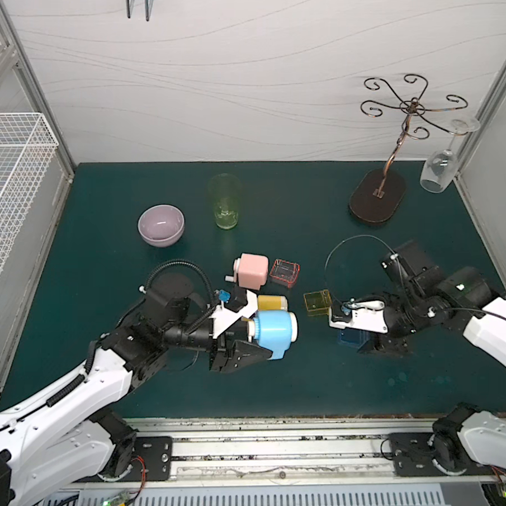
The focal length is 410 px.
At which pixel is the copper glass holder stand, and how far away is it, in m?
(380, 193), 1.144 m
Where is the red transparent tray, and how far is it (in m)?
(286, 275), 0.995 m
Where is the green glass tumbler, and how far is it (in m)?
(224, 187), 1.009 m
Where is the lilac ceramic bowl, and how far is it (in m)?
(162, 225), 1.047 m
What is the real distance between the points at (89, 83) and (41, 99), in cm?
13.5
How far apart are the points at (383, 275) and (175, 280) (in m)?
0.33
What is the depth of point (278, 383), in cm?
84.6
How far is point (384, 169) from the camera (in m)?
1.04
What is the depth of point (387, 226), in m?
1.11
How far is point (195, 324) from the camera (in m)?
0.61
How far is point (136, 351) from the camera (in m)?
0.59
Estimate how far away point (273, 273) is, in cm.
98.0
